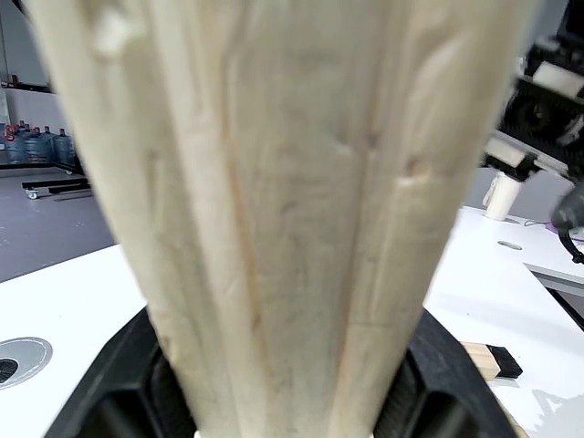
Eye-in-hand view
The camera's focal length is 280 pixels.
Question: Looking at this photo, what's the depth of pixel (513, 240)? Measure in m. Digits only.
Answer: 0.823

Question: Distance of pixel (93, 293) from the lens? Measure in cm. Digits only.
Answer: 32.8

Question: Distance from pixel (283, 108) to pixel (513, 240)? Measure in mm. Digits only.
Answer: 1023

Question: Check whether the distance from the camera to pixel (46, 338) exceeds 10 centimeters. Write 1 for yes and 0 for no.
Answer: 1

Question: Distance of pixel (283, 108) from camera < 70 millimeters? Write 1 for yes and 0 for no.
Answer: 1

